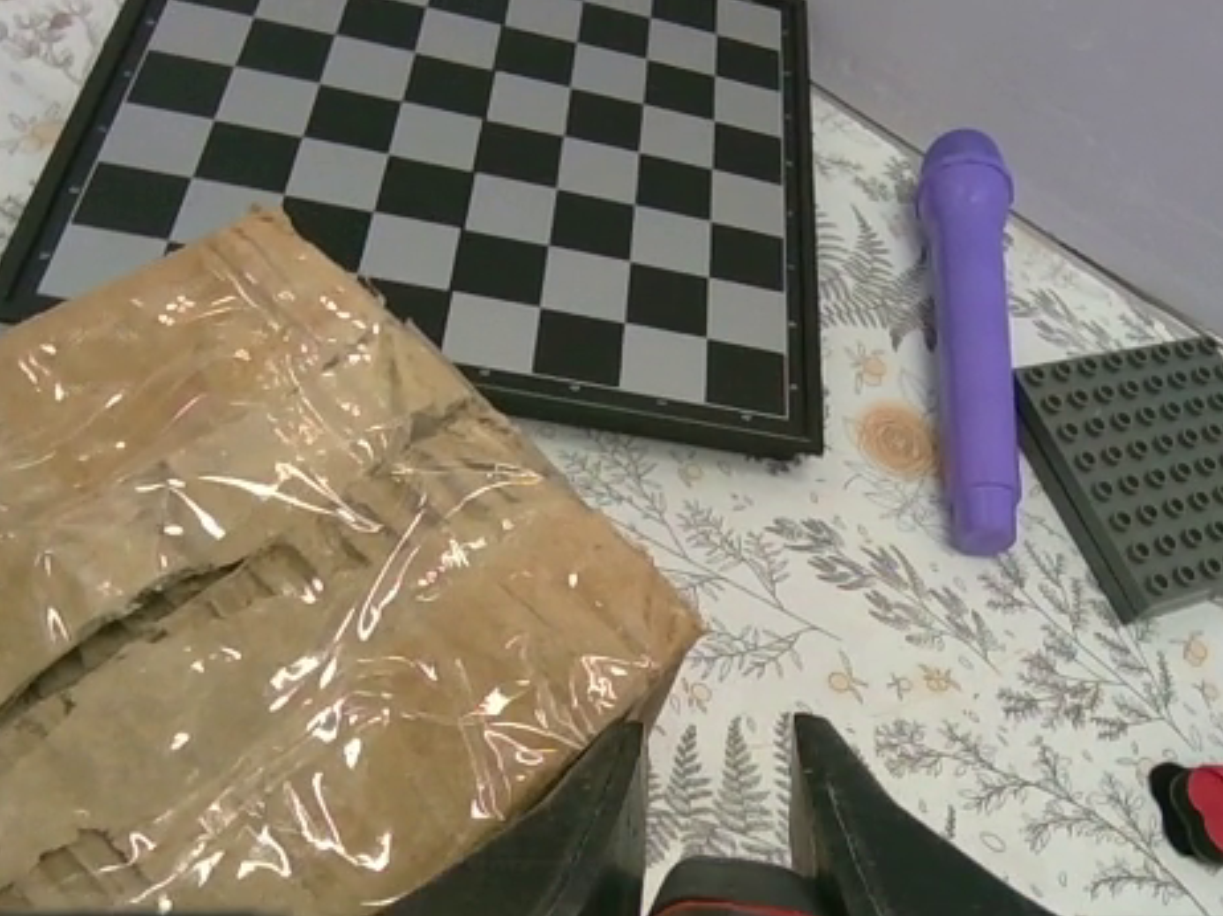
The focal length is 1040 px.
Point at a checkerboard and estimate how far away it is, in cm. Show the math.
Position in the image: (554, 154)
Edge pixels: (78, 103), (812, 227)
Size in pixels = √((812 - 78)² + (227 - 103)²) = 744 px
Real size ≈ 31.4 cm
Distance = focal length × real size / size in pixels = 1040 × 31.4 / 744 = 43.9 cm
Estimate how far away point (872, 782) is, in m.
0.117
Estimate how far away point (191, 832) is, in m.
0.119
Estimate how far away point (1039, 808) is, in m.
0.402
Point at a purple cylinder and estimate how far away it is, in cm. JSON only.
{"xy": [967, 194], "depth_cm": 50.3}
